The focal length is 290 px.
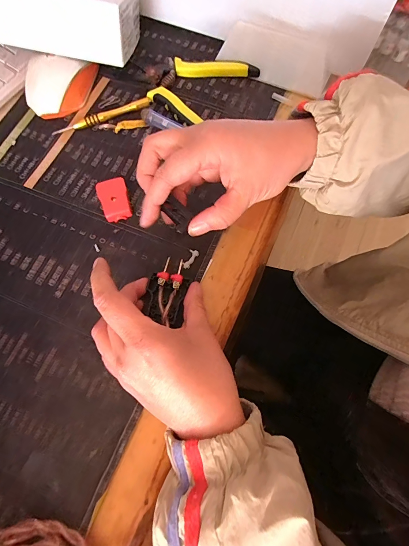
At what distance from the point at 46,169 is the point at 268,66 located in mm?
288

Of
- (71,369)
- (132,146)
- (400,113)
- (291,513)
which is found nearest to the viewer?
(291,513)

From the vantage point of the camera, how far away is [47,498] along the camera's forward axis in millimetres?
224

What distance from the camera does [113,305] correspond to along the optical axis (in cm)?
20.2

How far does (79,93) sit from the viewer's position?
0.341m

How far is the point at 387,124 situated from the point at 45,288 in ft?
1.041

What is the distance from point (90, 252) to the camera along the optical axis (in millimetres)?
289

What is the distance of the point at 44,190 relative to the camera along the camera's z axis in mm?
314

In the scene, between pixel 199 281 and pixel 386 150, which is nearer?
pixel 386 150

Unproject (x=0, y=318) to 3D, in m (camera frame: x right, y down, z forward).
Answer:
(-0.187, 0.041, 0.270)

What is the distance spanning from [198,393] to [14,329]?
186mm

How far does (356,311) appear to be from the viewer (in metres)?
0.347

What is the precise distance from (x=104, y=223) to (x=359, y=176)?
0.236 meters

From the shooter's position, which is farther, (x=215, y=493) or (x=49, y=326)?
(x=49, y=326)

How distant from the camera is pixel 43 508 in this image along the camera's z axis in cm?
22.1

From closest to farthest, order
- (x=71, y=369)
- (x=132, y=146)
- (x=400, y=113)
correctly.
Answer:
1. (x=400, y=113)
2. (x=71, y=369)
3. (x=132, y=146)

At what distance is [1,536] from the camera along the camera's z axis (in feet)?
0.669

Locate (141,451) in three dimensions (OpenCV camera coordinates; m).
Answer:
(-0.051, 0.143, 0.237)

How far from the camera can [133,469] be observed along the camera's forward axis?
234 mm

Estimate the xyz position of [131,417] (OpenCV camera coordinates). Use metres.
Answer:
(-0.060, 0.119, 0.242)

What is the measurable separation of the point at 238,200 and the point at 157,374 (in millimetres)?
140

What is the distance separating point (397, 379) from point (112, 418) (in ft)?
0.866

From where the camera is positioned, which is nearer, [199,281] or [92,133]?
[199,281]
